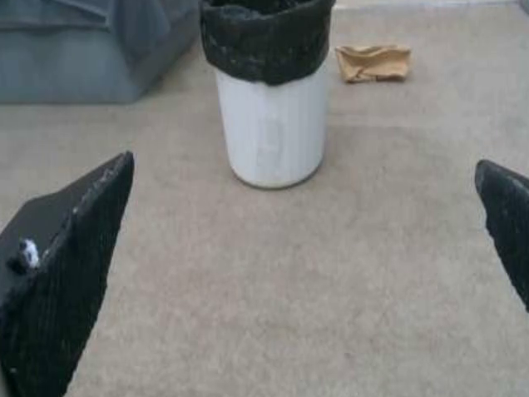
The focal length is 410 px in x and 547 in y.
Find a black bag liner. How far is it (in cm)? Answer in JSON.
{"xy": [264, 17], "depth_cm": 62.0}
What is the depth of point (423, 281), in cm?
57.1
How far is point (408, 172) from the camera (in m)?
0.775
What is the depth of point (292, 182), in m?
0.760
